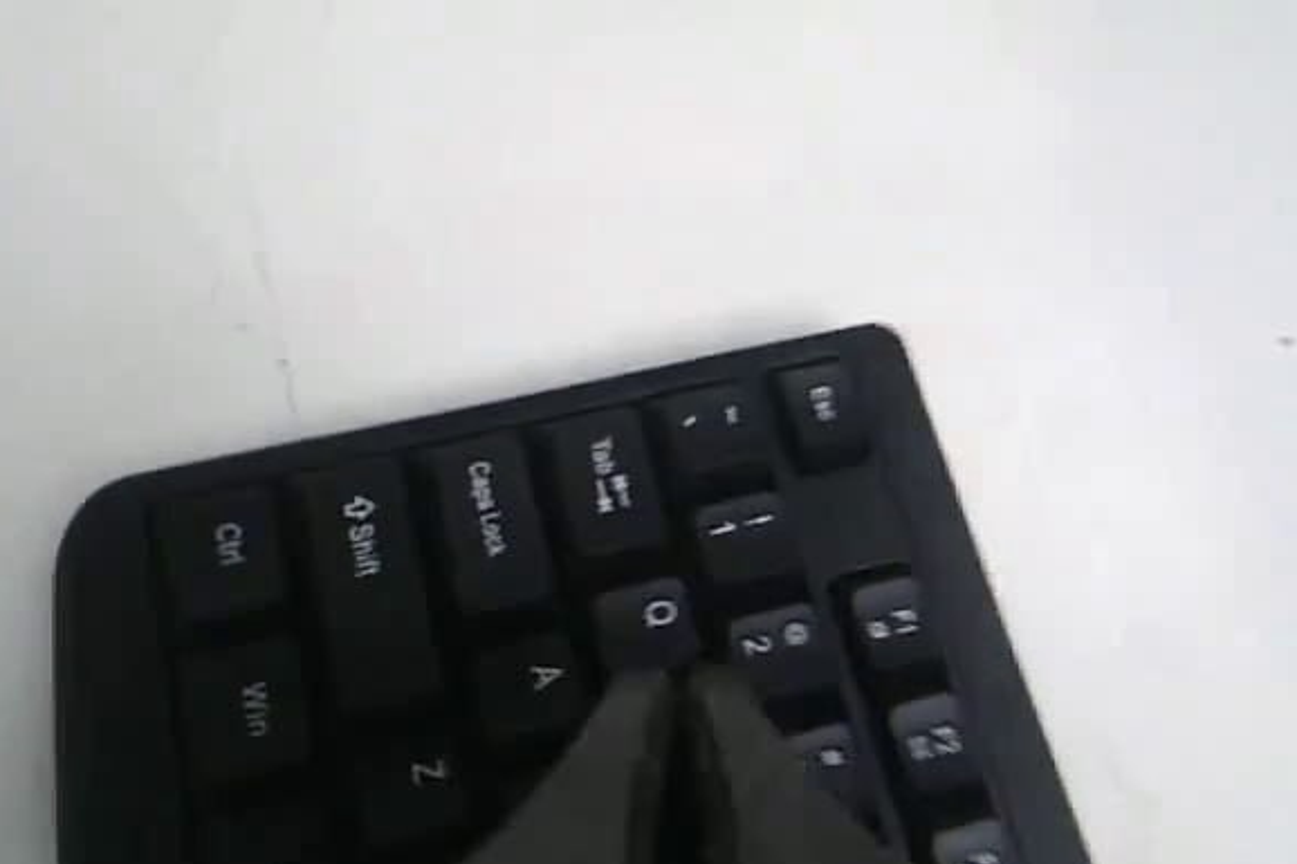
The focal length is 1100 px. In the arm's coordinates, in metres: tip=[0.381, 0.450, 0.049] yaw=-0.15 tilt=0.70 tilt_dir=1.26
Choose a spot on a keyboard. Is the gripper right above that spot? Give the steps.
Keyboard: pixel (333, 645)
Where the gripper would land: (610, 823)
Gap right in the picture ≈ -0.043 m
Gap up in the picture ≈ 0.024 m
Picture right, in the arm's axes = (cos(yaw), sin(yaw)) = (cos(-0.15), sin(-0.15)) = (0.989, -0.149)
Picture up, in the arm's axes = (-sin(yaw), cos(yaw)) = (0.149, 0.989)
Move = gap right × picture right + gap up × picture up = -0.043 × (0.989, -0.149) + 0.024 × (0.149, 0.989) = (-0.039, 0.030) m
New position = tip + move = (0.381, 0.450) + (-0.039, 0.030) = (0.342, 0.480) m
Length of the move = √((-0.039)² + 0.030²) = 0.049 m
Lined up (within 0.02 m)? 0.049 ≥ 0.02, so no
